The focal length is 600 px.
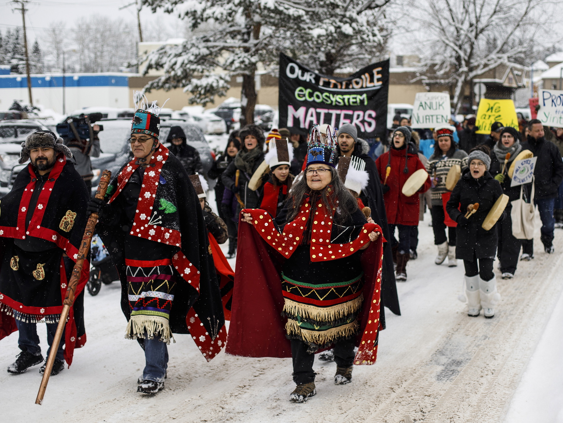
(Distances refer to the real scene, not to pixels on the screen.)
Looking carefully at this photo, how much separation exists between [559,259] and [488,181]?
3.24 meters

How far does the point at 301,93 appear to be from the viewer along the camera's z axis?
860cm

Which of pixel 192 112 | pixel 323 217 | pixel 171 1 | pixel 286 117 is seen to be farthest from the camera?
pixel 192 112

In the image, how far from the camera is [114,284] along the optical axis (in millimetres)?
7474

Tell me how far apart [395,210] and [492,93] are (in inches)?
516

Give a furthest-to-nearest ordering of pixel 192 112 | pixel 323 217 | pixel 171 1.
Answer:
pixel 192 112, pixel 171 1, pixel 323 217

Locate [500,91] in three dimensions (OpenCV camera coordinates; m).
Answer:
(13.56, -7.42, 36.81)

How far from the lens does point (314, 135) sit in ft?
13.6

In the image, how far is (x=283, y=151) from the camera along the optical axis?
589cm

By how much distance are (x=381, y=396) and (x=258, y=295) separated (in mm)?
1159

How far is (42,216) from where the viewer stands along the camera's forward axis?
4.48 m

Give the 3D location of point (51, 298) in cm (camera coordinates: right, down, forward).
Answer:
(-174, 66, 455)

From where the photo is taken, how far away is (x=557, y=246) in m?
9.59

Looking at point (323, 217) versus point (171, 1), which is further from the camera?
point (171, 1)

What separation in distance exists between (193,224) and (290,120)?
4.48 m

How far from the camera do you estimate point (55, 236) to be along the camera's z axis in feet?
14.8

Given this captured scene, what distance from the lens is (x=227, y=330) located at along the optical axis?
5995mm

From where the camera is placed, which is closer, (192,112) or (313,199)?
(313,199)

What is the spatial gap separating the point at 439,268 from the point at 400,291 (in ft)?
4.49

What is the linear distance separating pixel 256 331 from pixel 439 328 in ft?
7.72

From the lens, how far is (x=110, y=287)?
7372 mm

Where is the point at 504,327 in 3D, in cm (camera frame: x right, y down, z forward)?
(220, 114, 587)

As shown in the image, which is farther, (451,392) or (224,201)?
(224,201)
